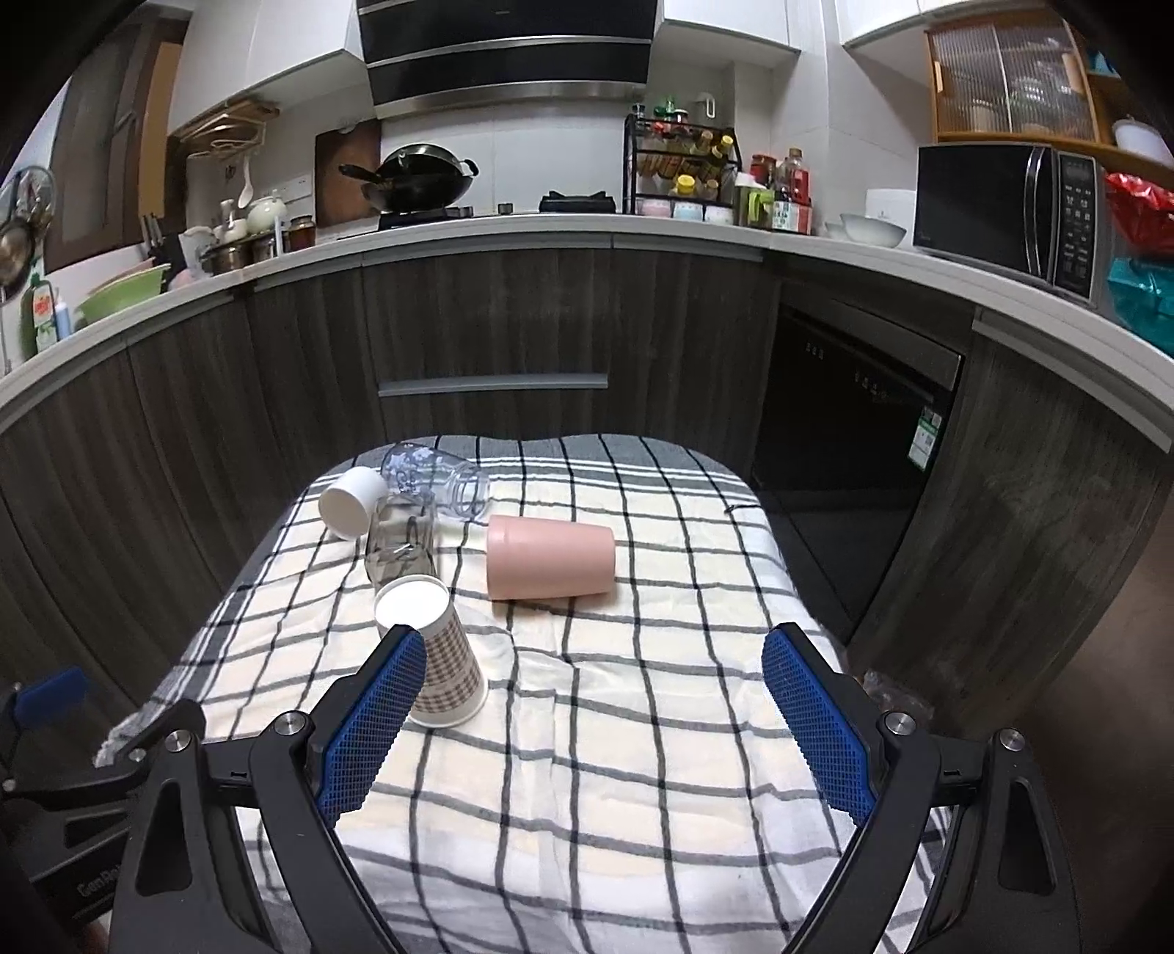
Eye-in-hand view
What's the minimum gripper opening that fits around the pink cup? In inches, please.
2.8 in
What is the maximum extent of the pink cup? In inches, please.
4.2 in
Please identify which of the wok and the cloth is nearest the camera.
The cloth
